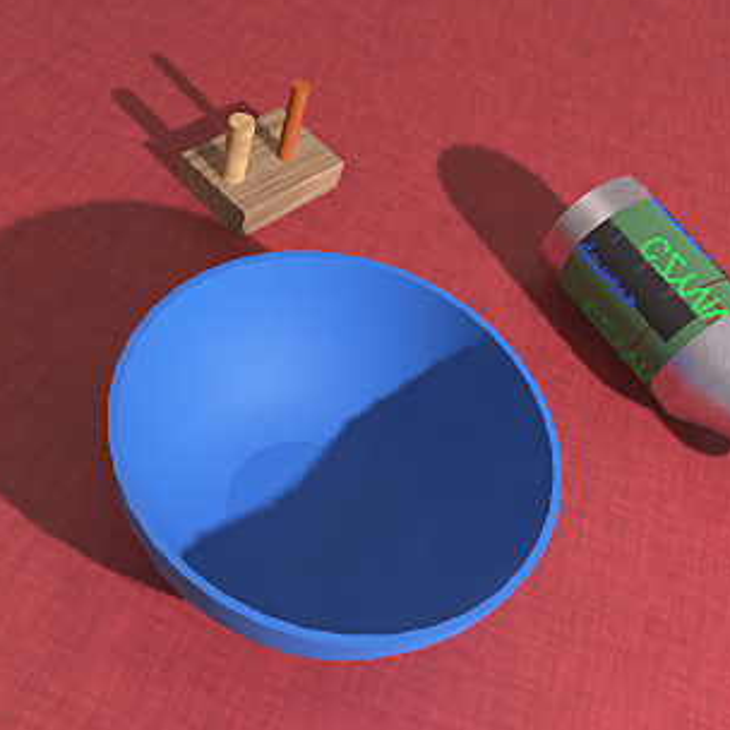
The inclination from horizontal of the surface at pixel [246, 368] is 50 degrees.
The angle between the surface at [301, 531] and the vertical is 90 degrees.
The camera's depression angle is 51 degrees.
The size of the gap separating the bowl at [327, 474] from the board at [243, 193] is 71 millimeters.
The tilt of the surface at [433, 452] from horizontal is 46 degrees.
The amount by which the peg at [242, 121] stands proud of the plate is 31 millimeters.
